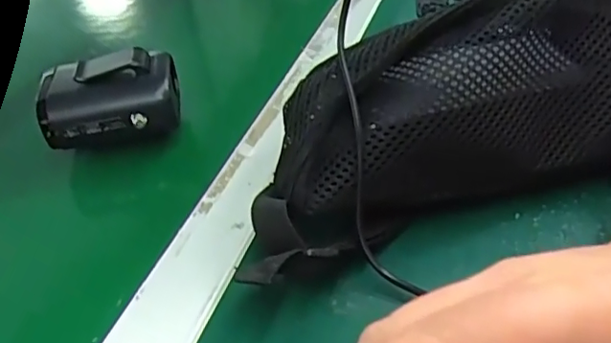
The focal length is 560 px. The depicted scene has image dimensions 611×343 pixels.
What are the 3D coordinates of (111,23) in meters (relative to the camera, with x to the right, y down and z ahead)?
(-0.395, -0.301, 1.139)

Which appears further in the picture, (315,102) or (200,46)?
(200,46)

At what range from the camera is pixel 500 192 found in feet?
0.934

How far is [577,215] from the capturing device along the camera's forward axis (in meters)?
0.284

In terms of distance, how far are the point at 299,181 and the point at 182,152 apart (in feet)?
0.497

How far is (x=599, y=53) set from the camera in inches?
10.98

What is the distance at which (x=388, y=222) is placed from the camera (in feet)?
0.892

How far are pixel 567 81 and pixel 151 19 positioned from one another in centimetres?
99.3

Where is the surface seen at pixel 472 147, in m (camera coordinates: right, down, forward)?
(0.080, -0.012, 0.268)

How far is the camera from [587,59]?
279 millimetres

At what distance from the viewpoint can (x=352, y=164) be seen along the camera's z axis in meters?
0.257

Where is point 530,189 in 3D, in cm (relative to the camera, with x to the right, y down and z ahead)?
(11.5, 0.9, 28.6)

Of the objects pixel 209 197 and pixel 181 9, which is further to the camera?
pixel 181 9

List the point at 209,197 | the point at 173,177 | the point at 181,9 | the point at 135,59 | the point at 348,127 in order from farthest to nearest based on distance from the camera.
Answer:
the point at 181,9 → the point at 173,177 → the point at 135,59 → the point at 209,197 → the point at 348,127

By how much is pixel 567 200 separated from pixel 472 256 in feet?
0.213

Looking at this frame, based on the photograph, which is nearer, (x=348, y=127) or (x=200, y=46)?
(x=348, y=127)

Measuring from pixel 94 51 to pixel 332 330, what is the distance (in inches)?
42.95

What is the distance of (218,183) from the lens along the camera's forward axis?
12.88 inches

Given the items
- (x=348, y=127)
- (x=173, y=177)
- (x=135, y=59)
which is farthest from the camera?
(x=173, y=177)

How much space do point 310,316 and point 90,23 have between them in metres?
1.063

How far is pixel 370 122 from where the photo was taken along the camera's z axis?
0.260 metres

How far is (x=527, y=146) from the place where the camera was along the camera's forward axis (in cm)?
27.6

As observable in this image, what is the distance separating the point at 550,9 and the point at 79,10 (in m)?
1.050
